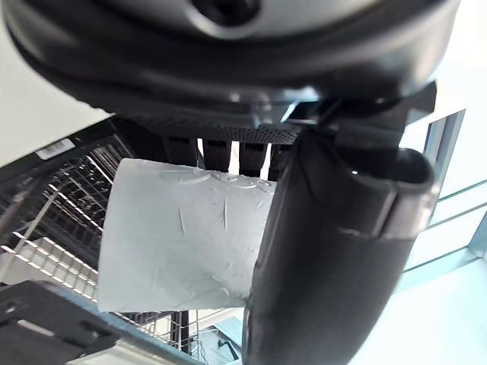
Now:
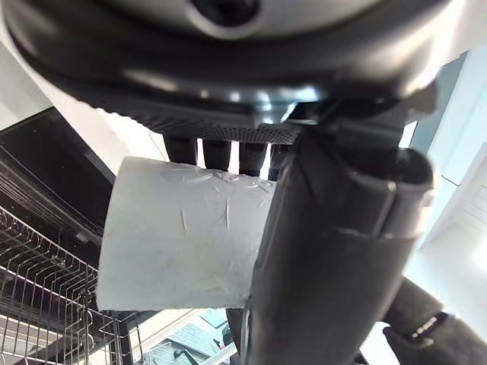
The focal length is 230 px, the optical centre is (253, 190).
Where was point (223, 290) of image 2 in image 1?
moved
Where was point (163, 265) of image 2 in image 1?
moved
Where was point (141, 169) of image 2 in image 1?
moved
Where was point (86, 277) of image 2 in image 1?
hidden
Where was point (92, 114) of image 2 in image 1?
hidden
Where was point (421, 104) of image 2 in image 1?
on the gripper
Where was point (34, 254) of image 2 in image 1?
hidden
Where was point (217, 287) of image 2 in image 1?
moved
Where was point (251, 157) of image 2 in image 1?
on the gripper
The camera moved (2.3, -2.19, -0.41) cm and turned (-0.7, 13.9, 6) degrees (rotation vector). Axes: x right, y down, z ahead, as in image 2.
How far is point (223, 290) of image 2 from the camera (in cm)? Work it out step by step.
In image 1: it moved, so can't triangulate
Depth by eye ~ 9.8 cm
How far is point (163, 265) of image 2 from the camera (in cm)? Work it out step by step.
In image 1: it moved, so can't triangulate
Depth by eye ~ 9.5 cm
